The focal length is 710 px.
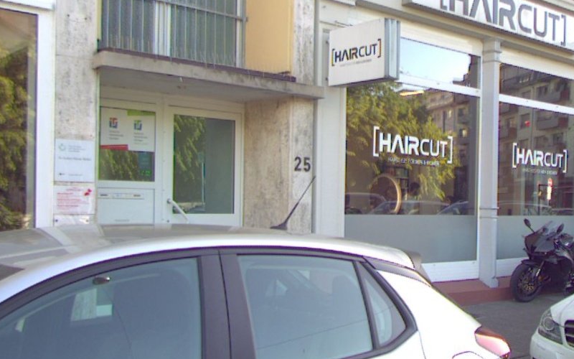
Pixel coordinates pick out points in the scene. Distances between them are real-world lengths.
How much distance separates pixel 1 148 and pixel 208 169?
96.5 inches

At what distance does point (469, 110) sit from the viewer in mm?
10076

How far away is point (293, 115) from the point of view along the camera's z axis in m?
7.77

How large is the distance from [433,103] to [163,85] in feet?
32.6

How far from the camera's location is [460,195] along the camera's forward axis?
9852 millimetres

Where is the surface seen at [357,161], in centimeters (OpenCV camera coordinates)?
(154, -37, 1539)

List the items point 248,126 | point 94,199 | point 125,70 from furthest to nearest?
point 248,126 > point 94,199 > point 125,70

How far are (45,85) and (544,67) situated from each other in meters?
7.74

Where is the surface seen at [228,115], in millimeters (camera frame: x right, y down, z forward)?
(-667, -707, 8292)

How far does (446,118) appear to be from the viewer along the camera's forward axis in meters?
10.3

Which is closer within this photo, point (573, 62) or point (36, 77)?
point (36, 77)

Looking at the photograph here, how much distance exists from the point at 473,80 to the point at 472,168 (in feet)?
3.96

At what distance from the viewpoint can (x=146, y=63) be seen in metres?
6.47

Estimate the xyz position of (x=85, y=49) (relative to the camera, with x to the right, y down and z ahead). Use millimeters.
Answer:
(-1748, -1085, 6350)

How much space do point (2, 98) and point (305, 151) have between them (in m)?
3.17

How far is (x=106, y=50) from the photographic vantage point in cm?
625

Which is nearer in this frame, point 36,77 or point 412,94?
point 36,77

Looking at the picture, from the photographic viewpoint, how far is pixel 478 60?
10.2 m

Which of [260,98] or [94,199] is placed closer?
[94,199]

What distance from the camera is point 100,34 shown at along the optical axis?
736 cm

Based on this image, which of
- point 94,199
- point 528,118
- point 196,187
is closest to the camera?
point 94,199

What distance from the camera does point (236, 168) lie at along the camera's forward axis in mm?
8280

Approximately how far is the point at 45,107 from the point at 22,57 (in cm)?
103
